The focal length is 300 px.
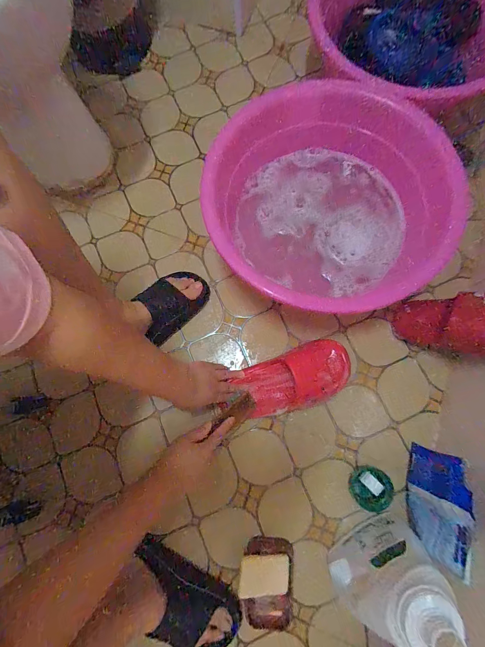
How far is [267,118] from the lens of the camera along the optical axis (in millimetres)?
604

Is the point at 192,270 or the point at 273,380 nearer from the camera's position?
the point at 273,380

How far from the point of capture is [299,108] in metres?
0.602

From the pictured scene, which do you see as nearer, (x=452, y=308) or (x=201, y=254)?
(x=452, y=308)

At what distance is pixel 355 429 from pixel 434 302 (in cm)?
29.3

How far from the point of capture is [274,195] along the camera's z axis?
25.57 inches

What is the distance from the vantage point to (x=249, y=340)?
24.94 inches

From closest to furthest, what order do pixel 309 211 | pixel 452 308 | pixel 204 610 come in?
1. pixel 204 610
2. pixel 452 308
3. pixel 309 211

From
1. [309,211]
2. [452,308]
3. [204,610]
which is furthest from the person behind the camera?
[309,211]

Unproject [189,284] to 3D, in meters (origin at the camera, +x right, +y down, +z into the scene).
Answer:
(-0.109, -0.081, 0.621)

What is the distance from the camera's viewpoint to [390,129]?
60.5 centimetres

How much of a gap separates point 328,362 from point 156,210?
50.7 centimetres

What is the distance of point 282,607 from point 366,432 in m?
0.321

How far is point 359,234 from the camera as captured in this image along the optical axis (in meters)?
0.616

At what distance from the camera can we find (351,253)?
0.610 metres

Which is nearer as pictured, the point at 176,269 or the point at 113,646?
the point at 113,646

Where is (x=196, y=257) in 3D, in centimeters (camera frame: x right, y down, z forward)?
(-10.3, -15.0, 67.6)

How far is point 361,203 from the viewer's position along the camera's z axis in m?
0.633

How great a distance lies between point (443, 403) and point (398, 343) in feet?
0.445

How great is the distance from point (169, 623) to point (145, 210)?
76.6cm

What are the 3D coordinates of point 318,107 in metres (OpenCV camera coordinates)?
(0.153, -0.433, 0.601)

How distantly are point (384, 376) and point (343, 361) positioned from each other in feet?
0.340

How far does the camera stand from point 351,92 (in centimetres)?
58.2
